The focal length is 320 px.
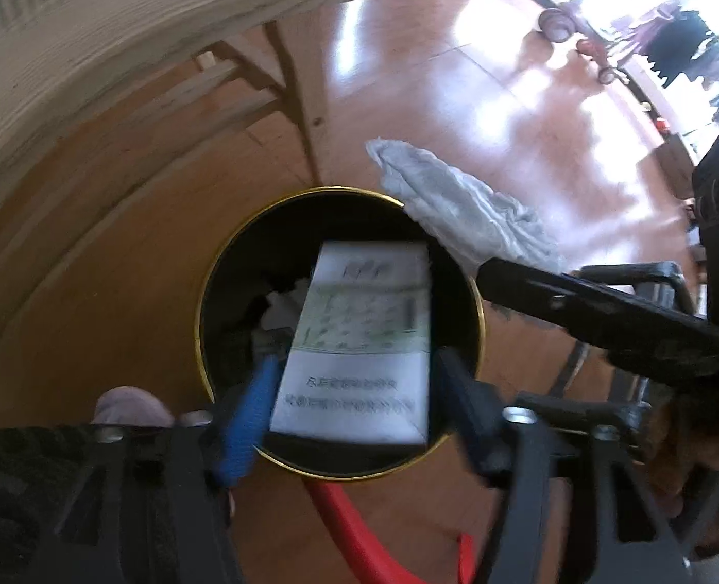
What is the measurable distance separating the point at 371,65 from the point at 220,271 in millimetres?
860

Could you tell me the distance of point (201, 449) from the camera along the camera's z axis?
6.3cm

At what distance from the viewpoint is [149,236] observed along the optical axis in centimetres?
49.8

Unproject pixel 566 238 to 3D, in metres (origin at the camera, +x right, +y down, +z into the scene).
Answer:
(0.638, -0.156, 0.815)

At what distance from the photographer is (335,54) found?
75.2 centimetres

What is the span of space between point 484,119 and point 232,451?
3.475 ft

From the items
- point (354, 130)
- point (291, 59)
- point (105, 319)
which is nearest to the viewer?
point (291, 59)

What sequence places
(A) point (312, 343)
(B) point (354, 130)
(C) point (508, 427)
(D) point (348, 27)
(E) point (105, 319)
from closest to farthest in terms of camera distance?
(C) point (508, 427), (A) point (312, 343), (E) point (105, 319), (B) point (354, 130), (D) point (348, 27)

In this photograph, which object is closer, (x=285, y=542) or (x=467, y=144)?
(x=285, y=542)

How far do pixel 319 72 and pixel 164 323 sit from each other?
46.6cm

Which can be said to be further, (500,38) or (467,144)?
(500,38)

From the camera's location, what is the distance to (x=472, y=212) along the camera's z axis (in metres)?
0.13

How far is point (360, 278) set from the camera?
13.9 centimetres

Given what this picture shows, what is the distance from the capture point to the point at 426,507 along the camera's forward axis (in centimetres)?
56.0

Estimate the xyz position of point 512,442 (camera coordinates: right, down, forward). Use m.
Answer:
(0.038, 0.037, 0.065)

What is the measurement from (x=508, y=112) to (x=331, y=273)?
111.2cm

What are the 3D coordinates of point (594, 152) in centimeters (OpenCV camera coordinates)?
(106.0, -60.8, 102.6)

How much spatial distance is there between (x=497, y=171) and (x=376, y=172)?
1.238 ft

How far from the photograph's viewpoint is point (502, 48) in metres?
1.05

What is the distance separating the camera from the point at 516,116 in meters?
0.90

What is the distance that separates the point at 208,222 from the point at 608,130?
6.346 feet

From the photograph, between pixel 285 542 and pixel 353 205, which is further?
pixel 285 542

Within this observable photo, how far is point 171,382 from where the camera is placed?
46.6cm
